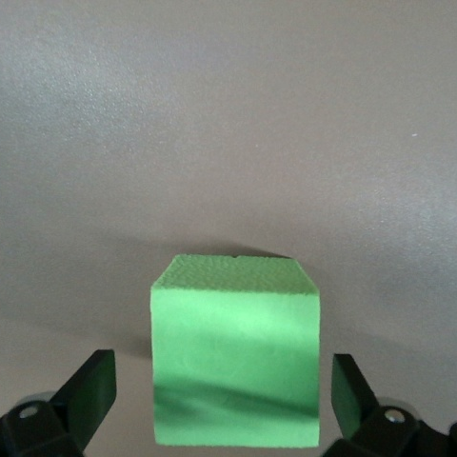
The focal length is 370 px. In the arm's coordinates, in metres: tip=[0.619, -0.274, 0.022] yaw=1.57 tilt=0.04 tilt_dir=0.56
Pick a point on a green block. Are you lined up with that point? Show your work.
Green block: at (234, 367)
Where the gripper would land: (224, 372)
Offset right in the picture ~ 0.005 m
Offset up in the picture ~ 0.018 m
Picture right, in the arm's axes = (cos(yaw), sin(yaw)) = (cos(1.57), sin(1.57)) = (0.001, 1.000)
Picture up, in the arm's axes = (-sin(yaw), cos(yaw)) = (-1.000, 0.001)
Move = offset right * picture right + offset up * picture up = 0.005 * (0.001, 1.000) + 0.018 * (-1.000, 0.001) = (-0.018, 0.005) m
Target = tip + move = (0.619, -0.274) + (-0.018, 0.005) = (0.601, -0.269) m
Distance to move = sqrt((-0.018)**2 + 0.005**2) = 0.019 m
Lined up (within 0.02 m)? 0.019 < 0.02, so yes
